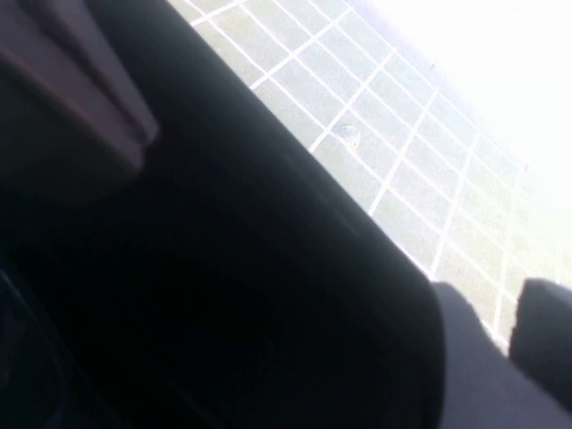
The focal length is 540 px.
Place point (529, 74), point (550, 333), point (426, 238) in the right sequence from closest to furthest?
point (550, 333) → point (426, 238) → point (529, 74)

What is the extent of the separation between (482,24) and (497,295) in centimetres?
20.8

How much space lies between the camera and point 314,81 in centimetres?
34.8

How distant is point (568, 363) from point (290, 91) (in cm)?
25.4

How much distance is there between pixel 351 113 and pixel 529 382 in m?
0.293

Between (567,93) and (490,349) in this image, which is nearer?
(490,349)

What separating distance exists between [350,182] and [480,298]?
10.3cm

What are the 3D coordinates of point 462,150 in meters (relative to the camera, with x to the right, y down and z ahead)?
(0.143, -0.055, 0.420)

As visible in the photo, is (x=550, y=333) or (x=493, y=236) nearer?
(x=550, y=333)

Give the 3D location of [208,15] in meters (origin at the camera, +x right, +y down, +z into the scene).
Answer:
(-0.041, -0.122, 0.321)

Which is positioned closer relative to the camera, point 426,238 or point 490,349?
point 490,349

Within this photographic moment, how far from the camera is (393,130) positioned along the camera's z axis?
1.225ft

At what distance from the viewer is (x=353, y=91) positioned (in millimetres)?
373

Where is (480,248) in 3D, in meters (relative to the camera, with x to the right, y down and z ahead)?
(0.131, 0.018, 0.351)

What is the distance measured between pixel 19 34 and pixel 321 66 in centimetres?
31.1

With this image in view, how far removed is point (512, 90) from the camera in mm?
424

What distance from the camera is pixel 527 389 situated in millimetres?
74

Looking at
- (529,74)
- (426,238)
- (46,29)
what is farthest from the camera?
(529,74)

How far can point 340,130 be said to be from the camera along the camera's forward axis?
334 millimetres

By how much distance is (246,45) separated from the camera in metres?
0.326

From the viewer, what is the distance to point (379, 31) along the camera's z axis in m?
0.447

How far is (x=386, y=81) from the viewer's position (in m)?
0.411
